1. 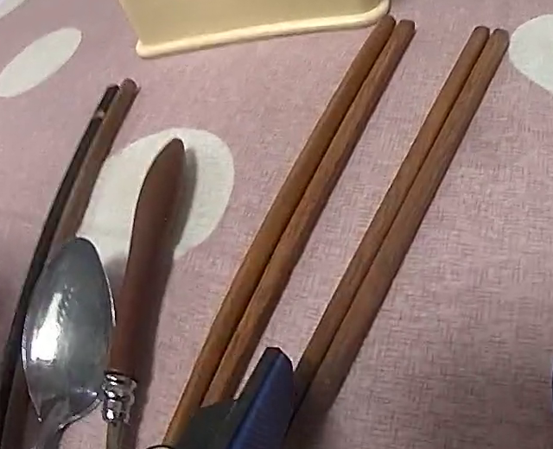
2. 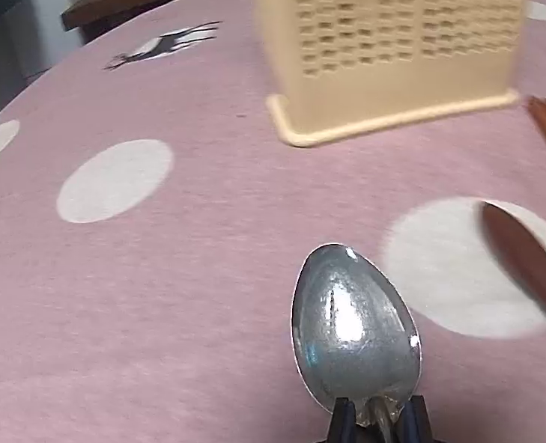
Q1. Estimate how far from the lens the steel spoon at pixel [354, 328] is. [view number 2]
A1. 5.0in, roughly.

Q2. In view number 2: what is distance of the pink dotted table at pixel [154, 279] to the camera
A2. 7.1in or so.

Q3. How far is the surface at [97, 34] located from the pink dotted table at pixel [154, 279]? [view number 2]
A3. I get 32.3in.

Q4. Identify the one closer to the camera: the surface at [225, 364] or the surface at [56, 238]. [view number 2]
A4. That's the surface at [225, 364].

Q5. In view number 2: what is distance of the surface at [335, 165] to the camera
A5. Its depth is about 8.2in.

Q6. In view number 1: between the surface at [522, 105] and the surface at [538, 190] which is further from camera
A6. The surface at [522, 105] sits farther back.

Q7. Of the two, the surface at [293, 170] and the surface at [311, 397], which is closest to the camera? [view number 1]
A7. Closer: the surface at [311, 397]

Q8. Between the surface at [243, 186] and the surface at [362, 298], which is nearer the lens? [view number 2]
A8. It looks like the surface at [362, 298] is nearer.

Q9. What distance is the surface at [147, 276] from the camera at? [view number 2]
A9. It's 7.1in away.

